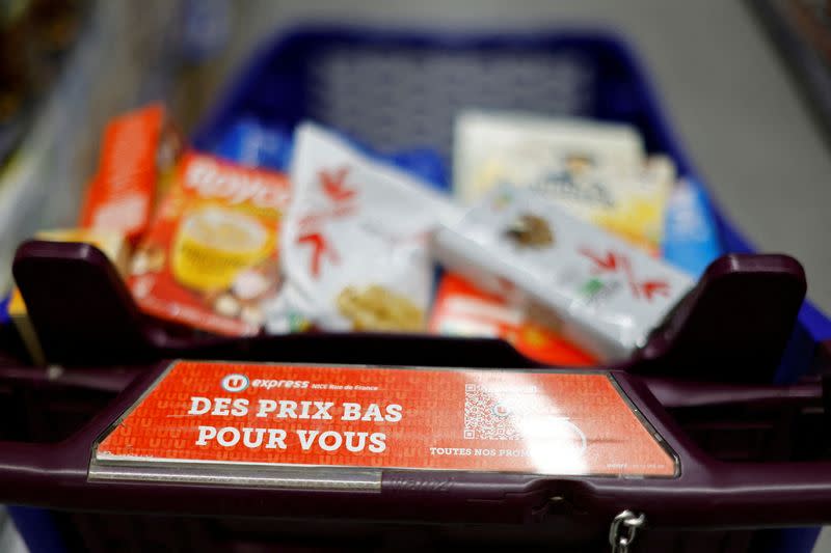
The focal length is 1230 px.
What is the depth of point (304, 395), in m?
0.669
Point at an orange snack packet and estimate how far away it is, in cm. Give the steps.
Location: (213, 246)
Edge pixels: (186, 323), (240, 167)
Size in the image = sqrt((240 - 186)^2 + (323 - 167)^2) = 165 px
Real size ≈ 11.6 cm
Distance from the camera = focal length * real size / size in the image = 1230 * 11.6 / 165 = 86.5 cm
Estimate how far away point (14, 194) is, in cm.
99.9
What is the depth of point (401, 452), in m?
0.642
